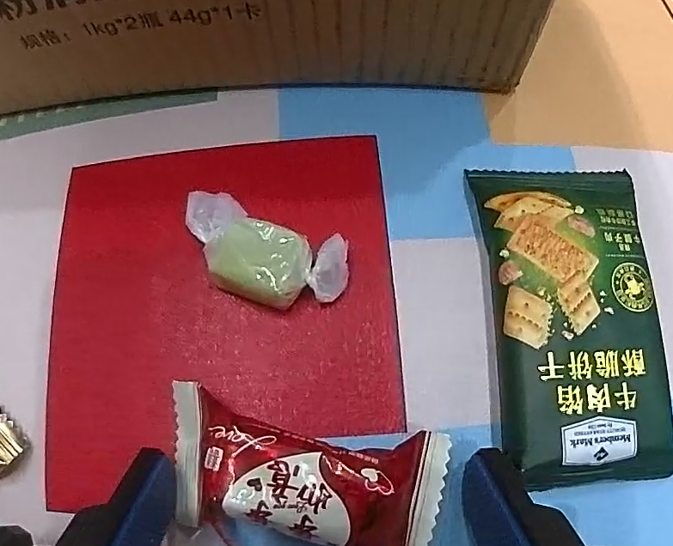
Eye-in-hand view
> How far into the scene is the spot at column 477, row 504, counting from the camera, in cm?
10.6 centimeters
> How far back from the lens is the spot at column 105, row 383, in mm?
130 millimeters
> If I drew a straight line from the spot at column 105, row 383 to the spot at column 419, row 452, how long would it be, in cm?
8.3 centimeters
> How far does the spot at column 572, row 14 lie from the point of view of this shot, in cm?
17.7 centimeters
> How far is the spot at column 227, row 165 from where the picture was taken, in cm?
15.2 centimeters
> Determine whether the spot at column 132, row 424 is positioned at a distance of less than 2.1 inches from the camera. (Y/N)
N
